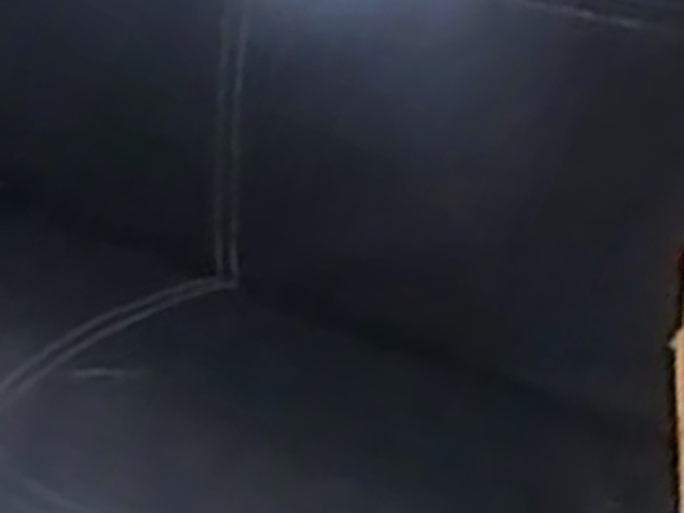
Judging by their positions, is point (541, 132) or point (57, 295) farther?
point (57, 295)

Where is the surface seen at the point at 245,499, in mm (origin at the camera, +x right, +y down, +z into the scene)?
(-47, 118, 782)

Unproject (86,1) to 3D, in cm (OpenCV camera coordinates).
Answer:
(-16.1, -16.2, 99.6)

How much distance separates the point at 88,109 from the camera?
3.364 ft

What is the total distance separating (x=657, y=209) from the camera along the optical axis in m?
0.799

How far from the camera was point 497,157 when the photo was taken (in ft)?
2.782

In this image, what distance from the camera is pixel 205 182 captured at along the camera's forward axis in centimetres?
98.1

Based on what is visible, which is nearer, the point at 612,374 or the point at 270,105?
the point at 612,374

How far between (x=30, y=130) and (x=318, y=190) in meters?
0.241

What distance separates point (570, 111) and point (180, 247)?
31.3cm

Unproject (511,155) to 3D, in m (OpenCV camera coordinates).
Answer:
(0.092, -0.054, 0.840)

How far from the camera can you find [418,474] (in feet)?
2.596

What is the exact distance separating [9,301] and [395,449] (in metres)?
0.308

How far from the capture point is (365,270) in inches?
36.50

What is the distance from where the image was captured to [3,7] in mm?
1048

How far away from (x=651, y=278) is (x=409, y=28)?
0.614 feet

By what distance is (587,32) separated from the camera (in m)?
0.770

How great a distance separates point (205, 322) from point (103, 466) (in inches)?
4.79

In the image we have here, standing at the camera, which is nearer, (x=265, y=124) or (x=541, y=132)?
(x=541, y=132)

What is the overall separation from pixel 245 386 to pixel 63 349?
0.109m

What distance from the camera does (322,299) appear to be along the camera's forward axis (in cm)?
94.6
